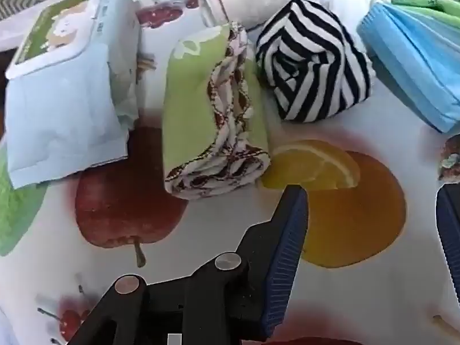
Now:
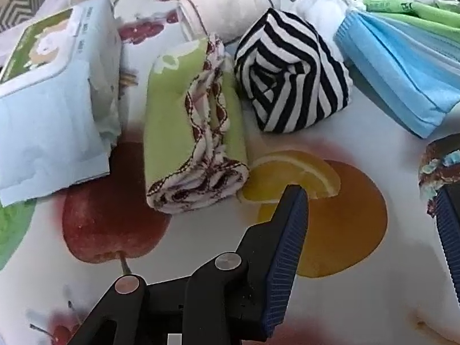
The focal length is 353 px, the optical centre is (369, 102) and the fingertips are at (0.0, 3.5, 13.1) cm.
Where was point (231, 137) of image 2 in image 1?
[253, 125]
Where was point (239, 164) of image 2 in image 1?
[260, 151]
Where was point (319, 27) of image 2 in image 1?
[343, 18]
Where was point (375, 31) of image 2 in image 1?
[400, 24]
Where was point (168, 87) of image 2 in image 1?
[189, 72]
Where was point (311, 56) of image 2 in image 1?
[336, 47]
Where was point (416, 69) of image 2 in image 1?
[440, 64]
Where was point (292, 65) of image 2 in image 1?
[316, 55]
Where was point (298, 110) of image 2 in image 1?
[320, 100]
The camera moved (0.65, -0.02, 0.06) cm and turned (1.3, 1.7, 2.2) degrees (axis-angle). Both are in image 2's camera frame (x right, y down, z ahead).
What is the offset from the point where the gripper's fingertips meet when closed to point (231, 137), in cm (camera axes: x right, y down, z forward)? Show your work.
Same point in image 1: (253, 125)
Lens distortion: too large to triangulate
Depth ≈ 16.2 cm
Right of the camera ≈ -6.8 cm
Down from the camera ≈ 1.7 cm
Offset = (right, down, depth) − fingertips = (-6.8, 1.7, 16.2) − (0.0, 3.5, 13.1) = (-6.8, -1.8, 3.1) cm
If I closed now, would that point be between the fingertips? no
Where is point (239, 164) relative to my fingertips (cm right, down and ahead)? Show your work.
Same point in image 1: (260, 151)
Lens distortion: too large to triangulate
Depth ≈ 15.4 cm
Right of the camera ≈ -6.1 cm
Down from the camera ≈ 2.9 cm
Offset = (right, down, depth) − fingertips = (-6.1, 2.9, 15.4) − (0.0, 3.5, 13.1) = (-6.1, -0.6, 2.3) cm
If I closed now, would that point be between the fingertips? no
